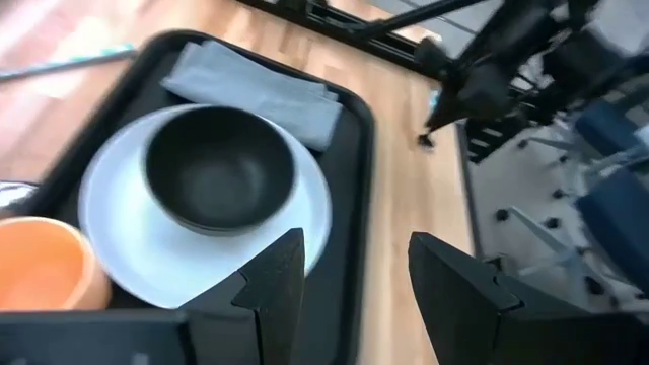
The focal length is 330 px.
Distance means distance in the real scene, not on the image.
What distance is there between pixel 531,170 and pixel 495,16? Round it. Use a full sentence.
The distance separating pixel 531,170 and pixel 495,16 is roughly 190 centimetres.
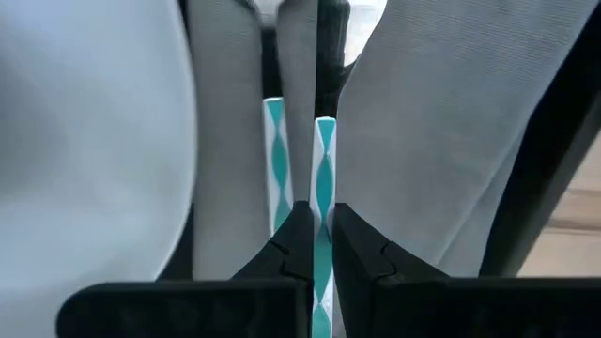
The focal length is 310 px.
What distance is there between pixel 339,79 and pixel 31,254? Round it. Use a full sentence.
The distance separating pixel 339,79 and pixel 31,254 is roughly 17 centimetres.
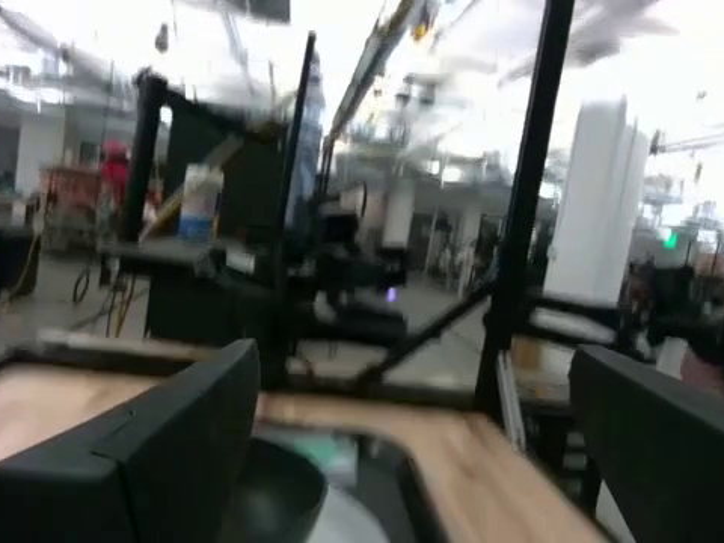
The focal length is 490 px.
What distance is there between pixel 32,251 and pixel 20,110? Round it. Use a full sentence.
The distance separating pixel 32,251 and pixel 20,110 is roughly 133 centimetres.
